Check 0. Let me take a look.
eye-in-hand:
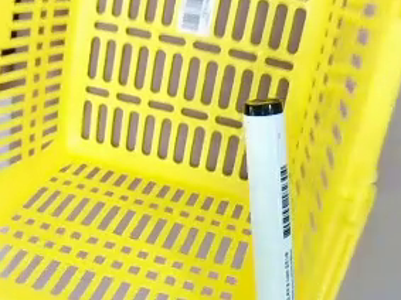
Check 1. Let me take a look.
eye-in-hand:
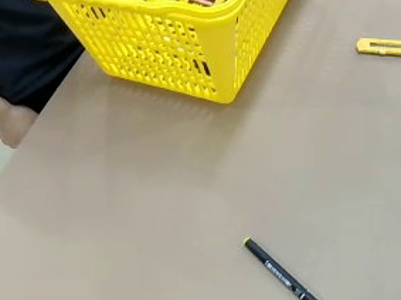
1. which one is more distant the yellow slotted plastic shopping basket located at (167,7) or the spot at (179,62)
Seen from the camera, of the yellow slotted plastic shopping basket located at (167,7) and the spot at (179,62) the further one is the spot at (179,62).
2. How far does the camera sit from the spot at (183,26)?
Relative to the camera, the spot at (183,26) sits at a depth of 19.8 inches.
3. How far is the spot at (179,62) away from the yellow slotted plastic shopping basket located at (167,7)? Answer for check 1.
A string stretched from the spot at (179,62) to the yellow slotted plastic shopping basket located at (167,7) would measure 4.4 inches.
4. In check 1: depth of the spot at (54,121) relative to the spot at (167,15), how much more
The camera's distance to the spot at (54,121) is greater than its distance to the spot at (167,15) by 7.6 inches.
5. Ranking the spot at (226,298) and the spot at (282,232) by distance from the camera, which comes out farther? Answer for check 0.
As for the spot at (226,298) and the spot at (282,232), the farther away is the spot at (226,298).
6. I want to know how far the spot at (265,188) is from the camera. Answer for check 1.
Looking through the camera, the spot at (265,188) is about 22.2 inches away.
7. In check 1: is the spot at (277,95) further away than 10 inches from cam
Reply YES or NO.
YES
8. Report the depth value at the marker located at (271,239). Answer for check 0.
The depth of the marker located at (271,239) is 4.8 inches.
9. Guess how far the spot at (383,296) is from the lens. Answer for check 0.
The camera sees the spot at (383,296) at a depth of 16.3 inches.
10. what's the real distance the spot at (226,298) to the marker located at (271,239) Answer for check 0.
The distance from the spot at (226,298) to the marker located at (271,239) is 7.7 inches.
